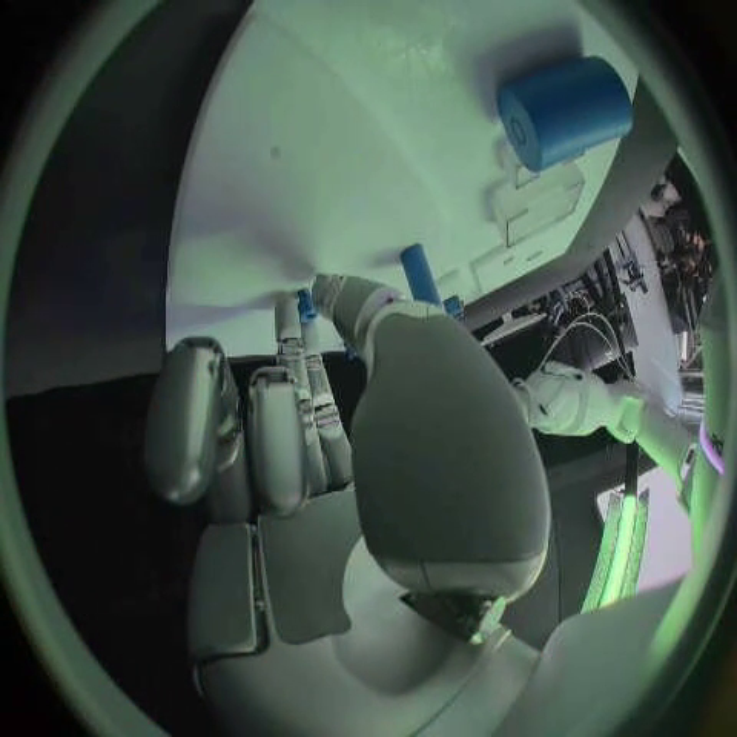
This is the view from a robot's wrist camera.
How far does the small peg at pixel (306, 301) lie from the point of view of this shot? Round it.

12 centimetres

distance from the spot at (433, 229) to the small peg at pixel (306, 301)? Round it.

9 centimetres

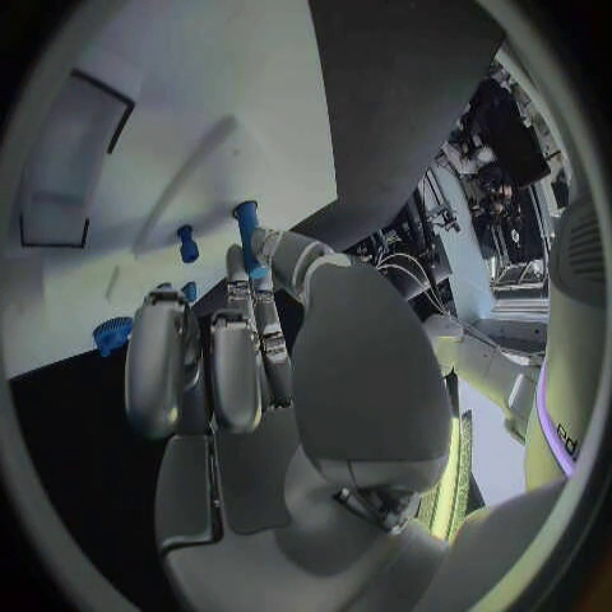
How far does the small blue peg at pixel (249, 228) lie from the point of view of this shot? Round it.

12 centimetres

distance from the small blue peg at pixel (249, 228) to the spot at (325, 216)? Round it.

16 centimetres

